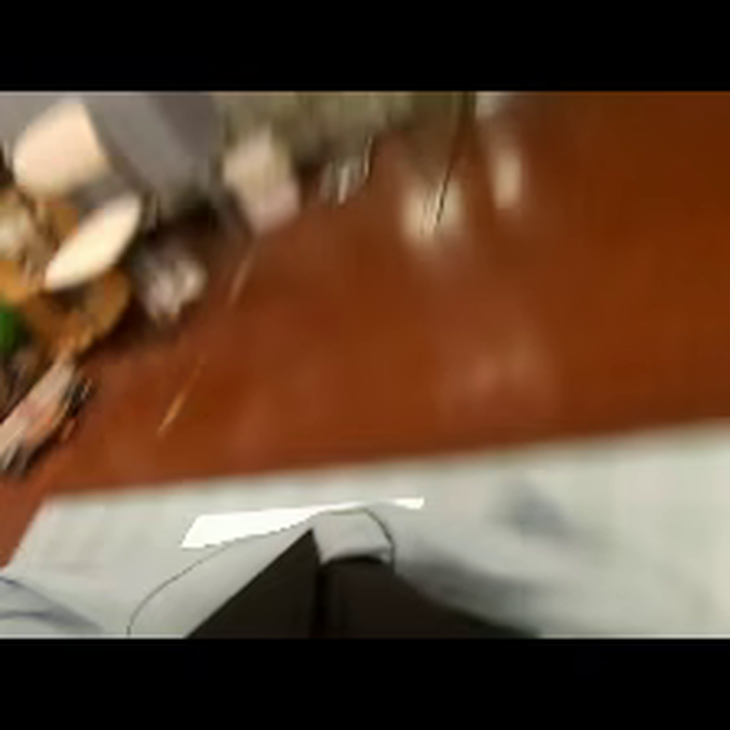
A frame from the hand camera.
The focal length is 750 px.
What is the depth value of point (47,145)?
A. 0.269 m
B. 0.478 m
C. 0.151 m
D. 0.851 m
D. 0.851 m
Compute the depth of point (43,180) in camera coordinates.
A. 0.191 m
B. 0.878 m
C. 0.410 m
B. 0.878 m
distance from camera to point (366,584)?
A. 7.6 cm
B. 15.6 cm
B. 15.6 cm
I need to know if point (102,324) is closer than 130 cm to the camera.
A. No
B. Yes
B. Yes
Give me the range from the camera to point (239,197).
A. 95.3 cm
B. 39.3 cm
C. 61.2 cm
A. 95.3 cm
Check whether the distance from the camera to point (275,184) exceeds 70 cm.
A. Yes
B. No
A. Yes
